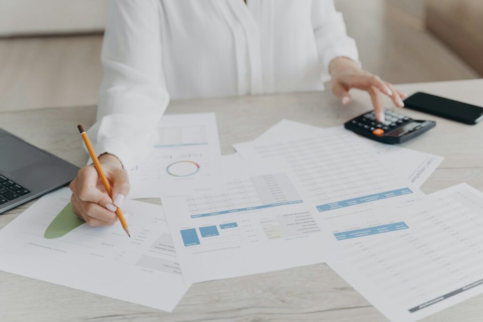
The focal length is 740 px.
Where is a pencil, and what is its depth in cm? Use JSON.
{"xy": [102, 175], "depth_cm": 96.4}
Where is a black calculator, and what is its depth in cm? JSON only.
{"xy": [389, 127], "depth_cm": 114.7}
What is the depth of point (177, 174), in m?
1.067
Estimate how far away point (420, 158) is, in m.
1.083
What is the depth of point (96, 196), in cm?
94.5
